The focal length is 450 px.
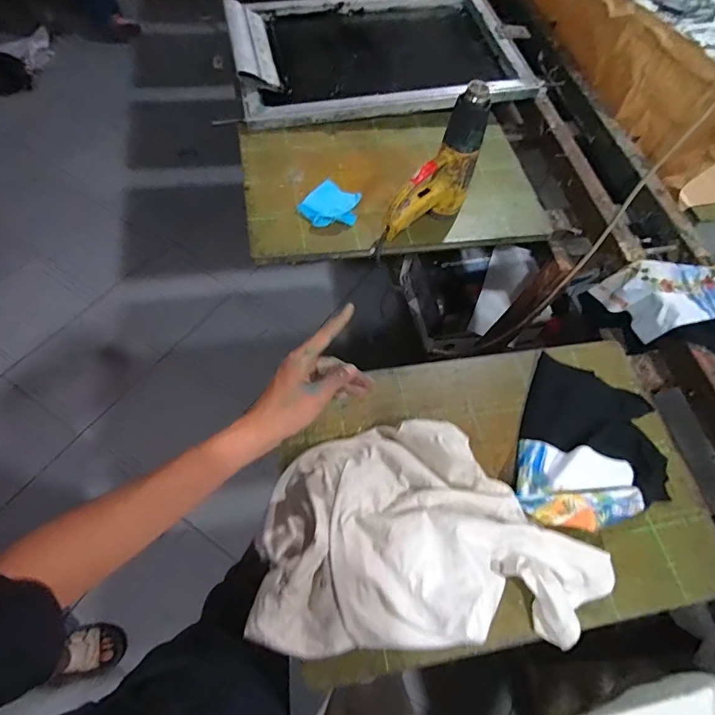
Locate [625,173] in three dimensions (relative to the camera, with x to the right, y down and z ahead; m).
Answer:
(0.570, -0.390, 0.980)

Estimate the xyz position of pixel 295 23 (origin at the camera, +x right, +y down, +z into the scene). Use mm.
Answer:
(-153, -824, 1139)

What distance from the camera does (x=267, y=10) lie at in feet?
3.769

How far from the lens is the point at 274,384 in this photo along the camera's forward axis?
1.461 feet

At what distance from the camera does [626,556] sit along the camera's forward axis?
57.9cm

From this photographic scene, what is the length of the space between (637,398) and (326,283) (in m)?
1.310

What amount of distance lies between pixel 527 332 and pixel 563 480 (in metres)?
0.940

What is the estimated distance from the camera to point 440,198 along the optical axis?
0.828m

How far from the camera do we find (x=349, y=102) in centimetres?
100.1

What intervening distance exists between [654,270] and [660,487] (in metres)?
0.379

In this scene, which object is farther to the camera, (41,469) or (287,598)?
(41,469)

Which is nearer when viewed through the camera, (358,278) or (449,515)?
(449,515)

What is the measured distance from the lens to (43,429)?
1481 millimetres

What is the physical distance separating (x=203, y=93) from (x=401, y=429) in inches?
98.64

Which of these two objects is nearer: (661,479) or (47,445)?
(661,479)

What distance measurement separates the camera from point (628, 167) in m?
0.973

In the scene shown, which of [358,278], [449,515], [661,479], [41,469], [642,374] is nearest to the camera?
[449,515]

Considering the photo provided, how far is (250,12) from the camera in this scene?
3.678 feet

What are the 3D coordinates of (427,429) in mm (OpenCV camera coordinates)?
(95, 100, 611)

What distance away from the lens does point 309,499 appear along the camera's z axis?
53.9cm

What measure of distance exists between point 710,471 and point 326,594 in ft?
2.015

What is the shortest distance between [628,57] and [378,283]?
1.035 meters

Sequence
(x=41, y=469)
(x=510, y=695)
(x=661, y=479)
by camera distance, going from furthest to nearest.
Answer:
(x=41, y=469), (x=510, y=695), (x=661, y=479)
